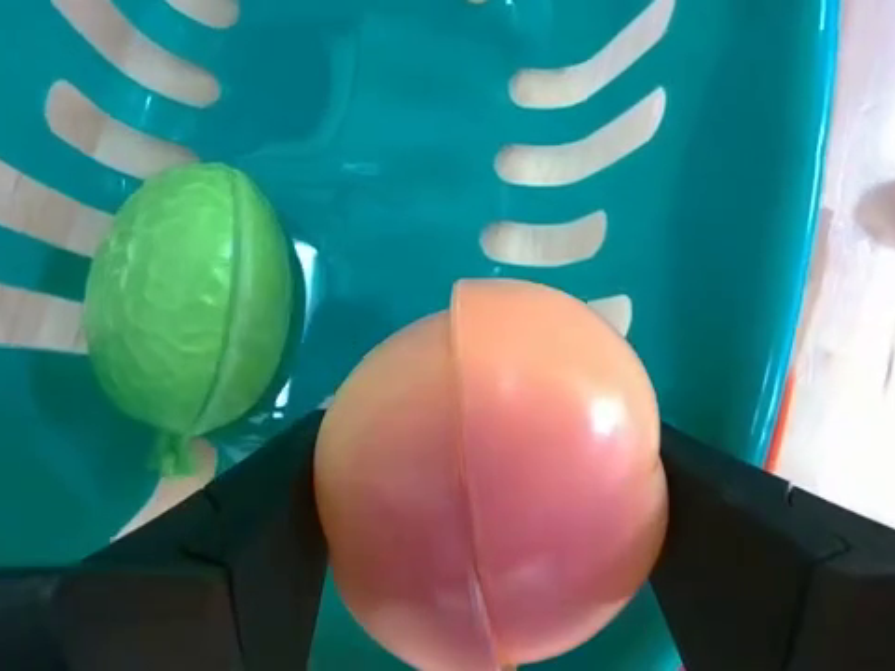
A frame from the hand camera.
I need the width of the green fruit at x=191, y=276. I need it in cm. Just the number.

5.5

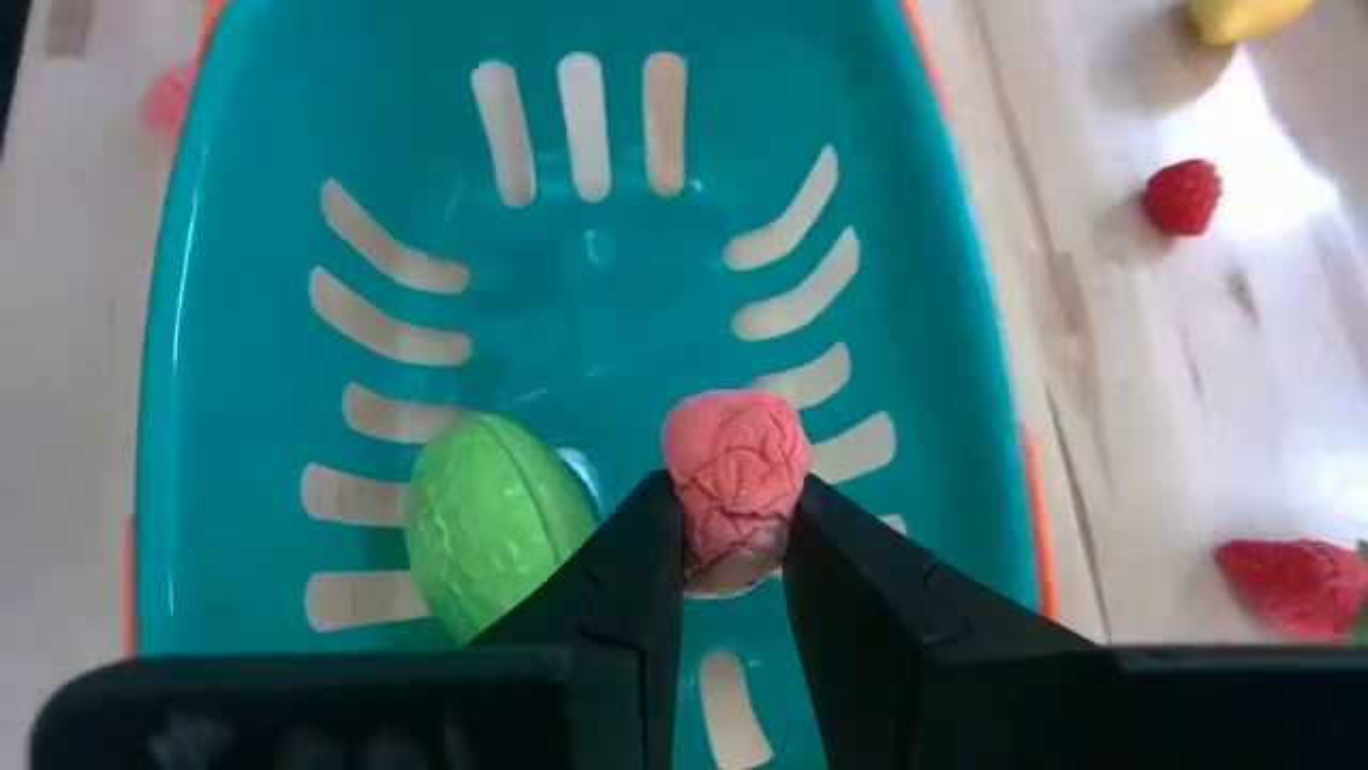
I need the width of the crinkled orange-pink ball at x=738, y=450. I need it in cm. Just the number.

1.7

